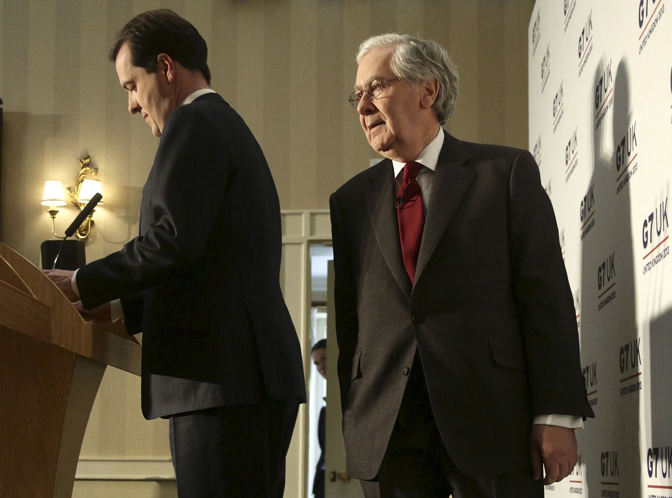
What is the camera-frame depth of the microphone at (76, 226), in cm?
381.0
